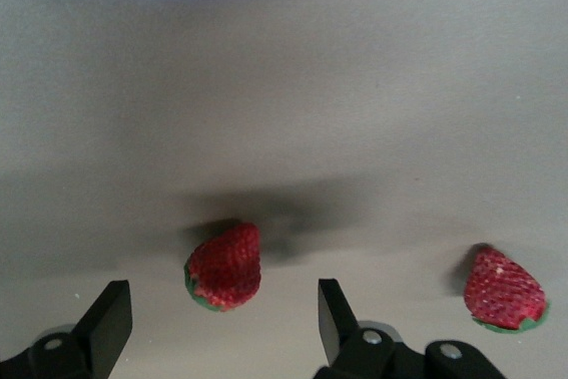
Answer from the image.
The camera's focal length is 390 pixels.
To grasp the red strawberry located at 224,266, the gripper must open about 3 cm.
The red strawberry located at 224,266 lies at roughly 16 cm from the camera.
